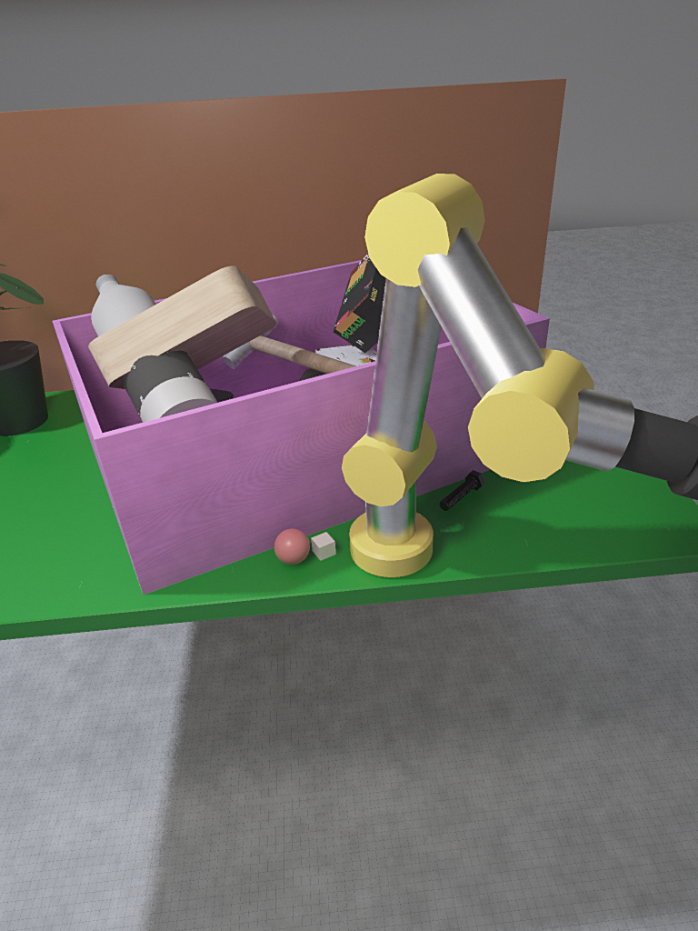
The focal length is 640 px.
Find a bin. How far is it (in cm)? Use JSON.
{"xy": [188, 325], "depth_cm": 74.9}
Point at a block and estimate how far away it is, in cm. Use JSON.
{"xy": [324, 545], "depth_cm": 79.6}
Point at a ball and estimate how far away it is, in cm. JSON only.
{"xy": [292, 546], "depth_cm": 77.5}
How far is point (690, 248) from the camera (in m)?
4.706
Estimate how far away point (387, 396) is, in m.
0.655
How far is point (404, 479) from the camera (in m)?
0.686
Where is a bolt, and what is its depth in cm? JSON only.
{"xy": [463, 490], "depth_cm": 88.5}
